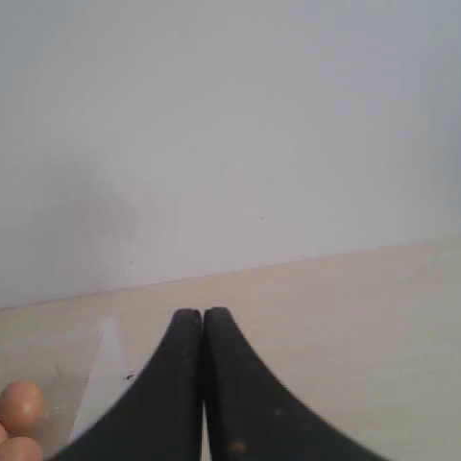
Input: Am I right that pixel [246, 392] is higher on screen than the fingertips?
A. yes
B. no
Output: B.
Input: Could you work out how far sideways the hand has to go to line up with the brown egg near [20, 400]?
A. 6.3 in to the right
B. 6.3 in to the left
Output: B.
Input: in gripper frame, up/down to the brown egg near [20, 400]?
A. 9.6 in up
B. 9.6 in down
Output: B.
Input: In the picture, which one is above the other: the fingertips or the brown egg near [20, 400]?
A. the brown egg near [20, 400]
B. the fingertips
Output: B.
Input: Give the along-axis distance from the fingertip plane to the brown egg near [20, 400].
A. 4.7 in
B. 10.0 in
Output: B.
